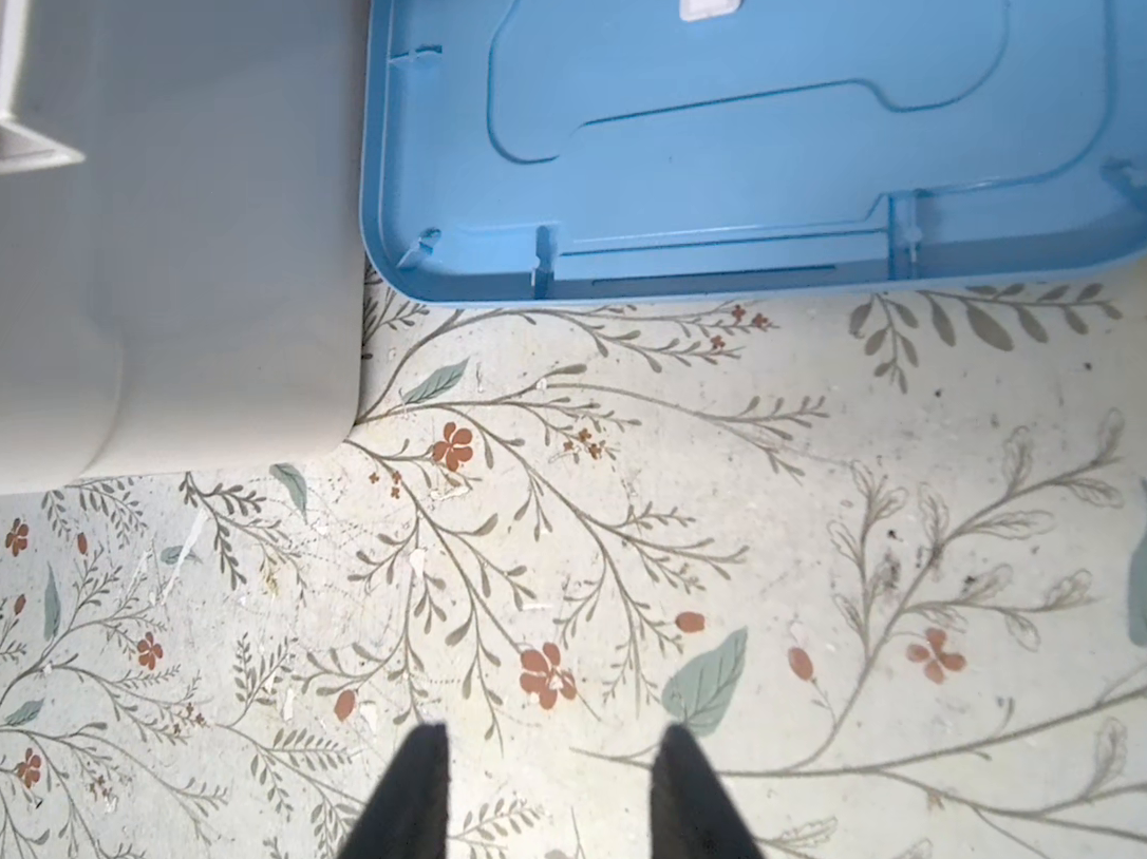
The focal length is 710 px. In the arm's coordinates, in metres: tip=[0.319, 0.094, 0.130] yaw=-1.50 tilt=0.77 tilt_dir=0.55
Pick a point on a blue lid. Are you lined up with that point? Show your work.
Blue lid: pixel (814, 12)
Spot straight below the gripper: (715, 628)
Gap right in the image ≈ 0.039 m
Gap up in the image ≈ 0.166 m
Image right, in the arm's axes = (cos(yaw), sin(yaw)) = (cos(-1.50), sin(-1.50)) = (0.071, -0.997)
Image up, in the arm's axes = (-sin(yaw), cos(yaw)) = (0.997, 0.071)
Move = gap right × image right + gap up × image up = 0.039 × (0.071, -0.997) + 0.166 × (0.997, 0.071) = (0.168, -0.027) m
Goal = tip + move = (0.319, 0.094) + (0.168, -0.027) = (0.487, 0.067) m
Length of the move = √(0.168² + (-0.027)²) = 0.170 m
Lined up (within 0.02 m)? 0.170 ≥ 0.02, so no
